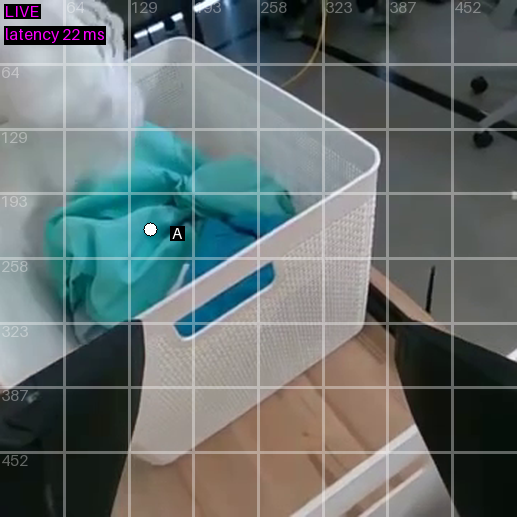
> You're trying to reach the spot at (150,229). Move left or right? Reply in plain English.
In this image, the spot at (150,229) sits on the gripper's left.
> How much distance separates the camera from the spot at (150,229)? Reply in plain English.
Measured from the camera, the spot at (150,229) is 45.5 centimetres away.
